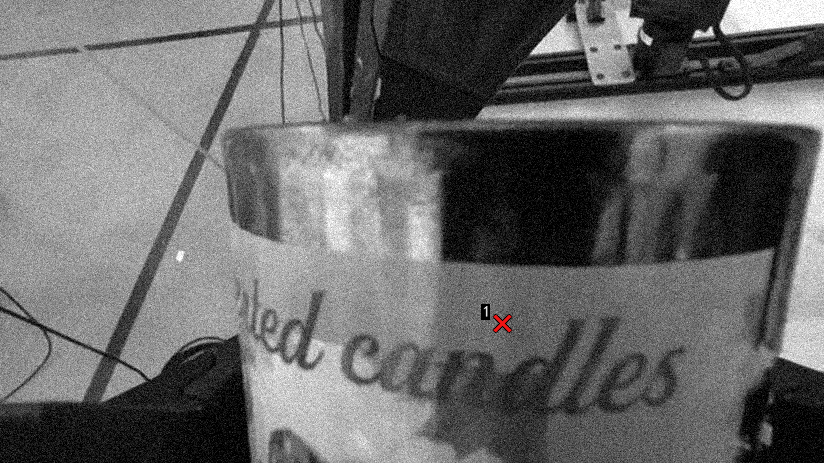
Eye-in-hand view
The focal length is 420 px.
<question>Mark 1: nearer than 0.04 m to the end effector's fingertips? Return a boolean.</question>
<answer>False</answer>
